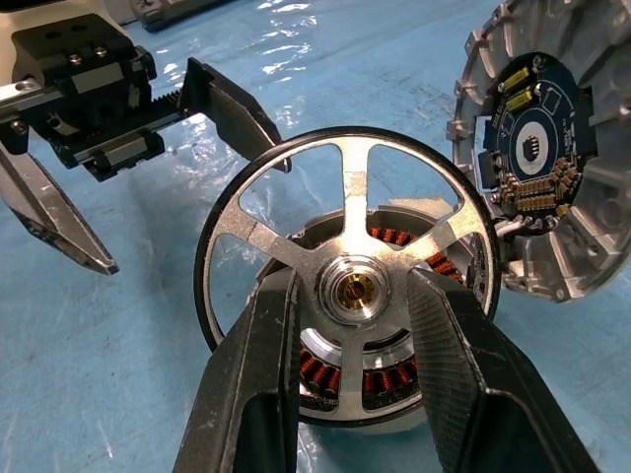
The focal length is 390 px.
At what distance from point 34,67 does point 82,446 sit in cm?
15.6

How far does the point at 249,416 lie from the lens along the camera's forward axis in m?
0.059

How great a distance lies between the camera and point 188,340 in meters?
0.194

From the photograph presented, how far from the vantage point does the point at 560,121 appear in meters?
0.105

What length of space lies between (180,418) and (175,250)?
0.348ft

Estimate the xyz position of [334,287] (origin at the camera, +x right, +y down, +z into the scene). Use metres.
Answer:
(0.006, 0.012, 0.099)

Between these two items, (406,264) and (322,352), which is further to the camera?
(322,352)

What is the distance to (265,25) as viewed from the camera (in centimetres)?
51.4

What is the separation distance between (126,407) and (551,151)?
0.193m

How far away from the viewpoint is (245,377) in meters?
0.062

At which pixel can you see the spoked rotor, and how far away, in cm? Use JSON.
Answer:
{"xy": [347, 281], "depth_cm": 9.8}

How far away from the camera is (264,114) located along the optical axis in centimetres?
16.5

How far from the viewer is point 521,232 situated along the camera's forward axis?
0.409 feet

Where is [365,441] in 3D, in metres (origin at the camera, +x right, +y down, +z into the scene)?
(0.021, 0.075, 0.144)

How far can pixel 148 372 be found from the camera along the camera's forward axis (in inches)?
7.31

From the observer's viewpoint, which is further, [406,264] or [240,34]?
[240,34]

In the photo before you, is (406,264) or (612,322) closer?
(406,264)

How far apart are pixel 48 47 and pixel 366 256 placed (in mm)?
146
